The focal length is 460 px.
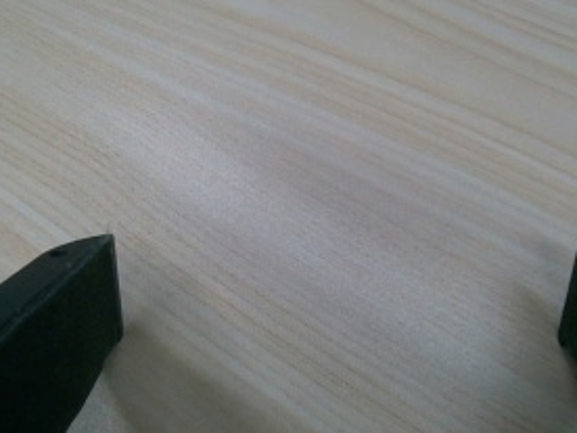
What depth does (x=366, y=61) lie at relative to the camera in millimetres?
133

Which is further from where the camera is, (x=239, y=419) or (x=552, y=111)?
(x=552, y=111)

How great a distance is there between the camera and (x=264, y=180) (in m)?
0.115

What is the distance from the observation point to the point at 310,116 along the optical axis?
12.4 centimetres

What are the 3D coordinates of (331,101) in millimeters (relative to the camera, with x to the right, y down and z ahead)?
(12, -32, 126)

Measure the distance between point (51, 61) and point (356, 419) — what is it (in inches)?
5.01

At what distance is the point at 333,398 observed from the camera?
91 millimetres

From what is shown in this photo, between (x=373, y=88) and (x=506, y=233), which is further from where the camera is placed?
(x=373, y=88)

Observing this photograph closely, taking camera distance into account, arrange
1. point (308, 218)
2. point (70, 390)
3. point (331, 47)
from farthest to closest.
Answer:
point (331, 47) > point (308, 218) > point (70, 390)

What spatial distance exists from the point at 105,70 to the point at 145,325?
0.253 ft

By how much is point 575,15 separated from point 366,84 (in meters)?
0.074

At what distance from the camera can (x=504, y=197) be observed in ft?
0.367

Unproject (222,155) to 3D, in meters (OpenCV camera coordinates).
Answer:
(-0.017, -0.016, 0.118)

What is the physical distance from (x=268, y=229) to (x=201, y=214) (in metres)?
0.017

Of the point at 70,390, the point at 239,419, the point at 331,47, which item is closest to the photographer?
the point at 70,390

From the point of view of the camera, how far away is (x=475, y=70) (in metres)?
0.131

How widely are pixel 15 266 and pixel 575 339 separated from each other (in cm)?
11.9

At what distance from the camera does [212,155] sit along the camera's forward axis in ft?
0.388

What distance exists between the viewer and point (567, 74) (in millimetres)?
130

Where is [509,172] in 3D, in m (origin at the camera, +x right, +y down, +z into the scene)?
(0.056, -0.011, 0.115)

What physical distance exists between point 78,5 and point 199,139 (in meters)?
0.068

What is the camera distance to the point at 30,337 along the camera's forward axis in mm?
59

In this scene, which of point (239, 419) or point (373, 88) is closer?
point (239, 419)
